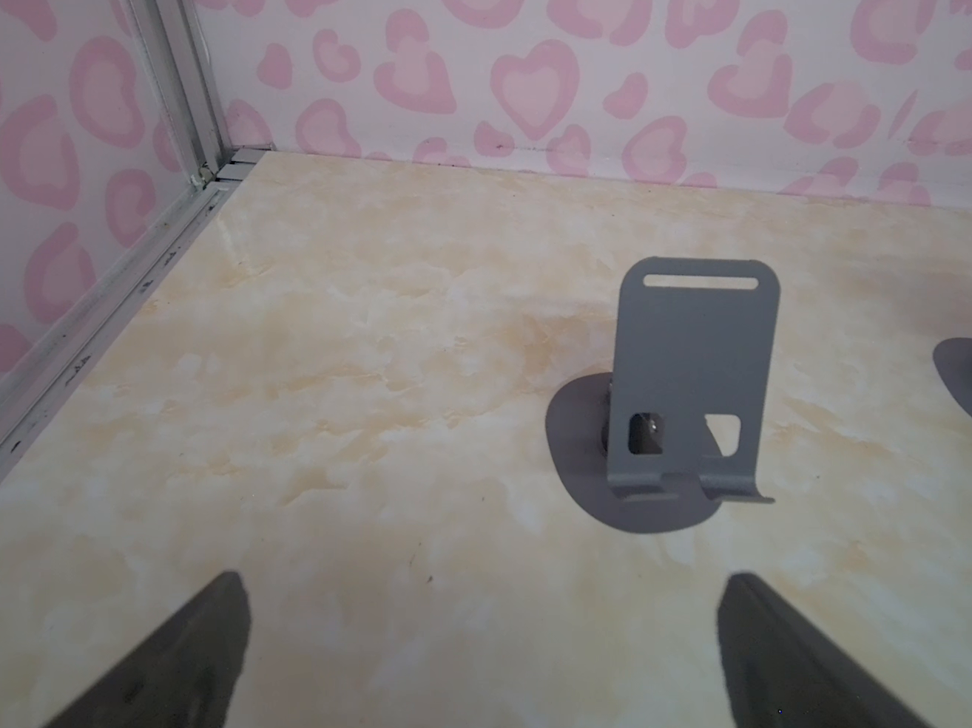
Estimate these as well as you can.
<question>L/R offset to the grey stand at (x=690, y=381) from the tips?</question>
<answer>Right: 7.5 cm.</answer>
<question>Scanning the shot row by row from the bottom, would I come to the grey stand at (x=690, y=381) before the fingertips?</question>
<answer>No.</answer>
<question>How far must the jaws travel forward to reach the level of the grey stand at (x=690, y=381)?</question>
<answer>8.8 cm.</answer>
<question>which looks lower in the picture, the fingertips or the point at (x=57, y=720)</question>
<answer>The point at (x=57, y=720).</answer>
